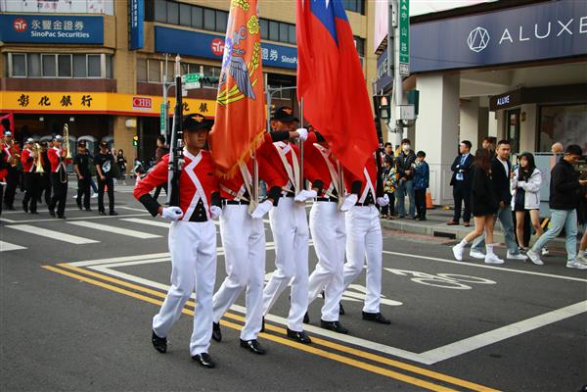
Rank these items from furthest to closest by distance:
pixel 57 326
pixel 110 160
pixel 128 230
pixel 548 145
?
pixel 548 145 → pixel 110 160 → pixel 128 230 → pixel 57 326

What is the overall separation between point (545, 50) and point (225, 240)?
13.6 meters

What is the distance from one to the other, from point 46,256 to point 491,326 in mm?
7303

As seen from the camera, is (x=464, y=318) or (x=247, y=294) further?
(x=464, y=318)

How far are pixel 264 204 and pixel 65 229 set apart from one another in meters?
9.53

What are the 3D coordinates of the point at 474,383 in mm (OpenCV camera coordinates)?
(1380, 1425, 4680)

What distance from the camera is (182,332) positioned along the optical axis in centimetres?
599

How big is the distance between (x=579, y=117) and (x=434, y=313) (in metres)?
15.0

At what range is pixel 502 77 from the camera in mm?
20750

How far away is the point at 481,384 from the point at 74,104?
40.1m

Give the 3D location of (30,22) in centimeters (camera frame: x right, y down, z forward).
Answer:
(-1697, -1122, 3975)

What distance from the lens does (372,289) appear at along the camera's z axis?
6414 mm

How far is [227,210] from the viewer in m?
5.38

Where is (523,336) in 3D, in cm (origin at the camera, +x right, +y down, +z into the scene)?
(223, 136, 595)

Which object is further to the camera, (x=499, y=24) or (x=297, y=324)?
(x=499, y=24)

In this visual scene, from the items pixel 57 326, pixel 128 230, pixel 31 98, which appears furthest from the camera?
pixel 31 98

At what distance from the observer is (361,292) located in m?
7.77

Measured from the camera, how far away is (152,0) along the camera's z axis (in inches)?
1663

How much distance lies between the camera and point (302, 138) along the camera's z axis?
5.70 m

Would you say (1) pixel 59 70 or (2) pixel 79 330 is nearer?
(2) pixel 79 330

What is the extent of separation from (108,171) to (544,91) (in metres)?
13.7

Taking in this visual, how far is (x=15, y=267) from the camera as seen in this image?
9273 millimetres

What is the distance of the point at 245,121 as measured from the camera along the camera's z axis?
556cm
